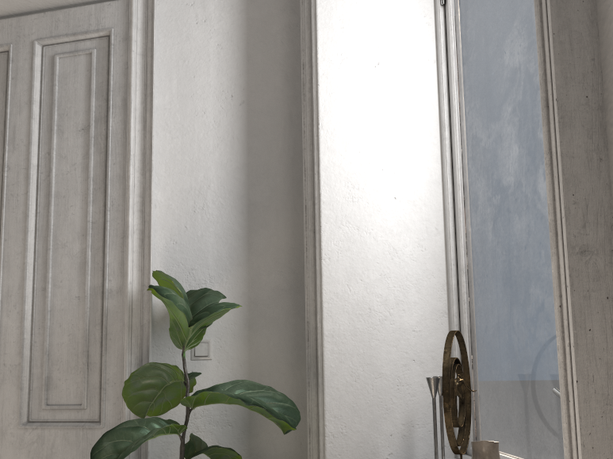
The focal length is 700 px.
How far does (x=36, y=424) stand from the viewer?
109 inches

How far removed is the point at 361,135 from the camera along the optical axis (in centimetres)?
259

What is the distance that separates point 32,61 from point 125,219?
86 centimetres

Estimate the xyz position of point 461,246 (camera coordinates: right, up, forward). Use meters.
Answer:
(0.55, -0.06, 2.47)

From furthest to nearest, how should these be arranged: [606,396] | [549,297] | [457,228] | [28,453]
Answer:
[28,453]
[457,228]
[549,297]
[606,396]

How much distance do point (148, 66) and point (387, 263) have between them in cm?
127

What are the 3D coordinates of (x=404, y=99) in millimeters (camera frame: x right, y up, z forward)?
(365, 484, 2636)

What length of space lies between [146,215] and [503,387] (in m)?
1.50

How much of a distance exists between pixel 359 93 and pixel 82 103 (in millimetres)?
1191

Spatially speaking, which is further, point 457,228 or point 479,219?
point 457,228

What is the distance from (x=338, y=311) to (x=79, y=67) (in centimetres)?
154

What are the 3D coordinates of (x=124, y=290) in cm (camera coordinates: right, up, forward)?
(-70, -24, 275)

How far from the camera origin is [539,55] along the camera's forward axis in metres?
0.72

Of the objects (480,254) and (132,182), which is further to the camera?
(132,182)

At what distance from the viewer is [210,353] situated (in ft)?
8.97

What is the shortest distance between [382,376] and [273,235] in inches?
29.8

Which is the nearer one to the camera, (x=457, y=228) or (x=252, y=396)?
(x=252, y=396)

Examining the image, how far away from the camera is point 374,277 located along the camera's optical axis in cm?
250

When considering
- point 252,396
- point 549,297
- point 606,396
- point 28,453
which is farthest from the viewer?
point 28,453

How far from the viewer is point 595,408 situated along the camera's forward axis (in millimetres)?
562

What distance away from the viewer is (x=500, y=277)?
215cm

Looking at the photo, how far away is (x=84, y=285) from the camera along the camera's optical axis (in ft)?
9.33

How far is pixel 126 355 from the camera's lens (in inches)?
106
